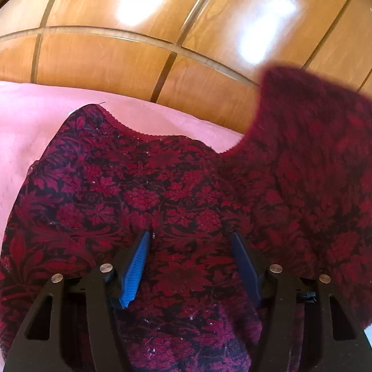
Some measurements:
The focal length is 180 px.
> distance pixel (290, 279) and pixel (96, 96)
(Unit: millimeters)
roughly 407 mm
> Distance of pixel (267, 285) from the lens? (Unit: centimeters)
roughly 6.7 cm
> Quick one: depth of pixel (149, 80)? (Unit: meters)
roughly 0.400 m
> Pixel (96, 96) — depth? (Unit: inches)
roughly 11.8 in
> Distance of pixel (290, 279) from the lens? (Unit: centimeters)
roughly 6.3 cm
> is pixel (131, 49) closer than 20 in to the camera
yes
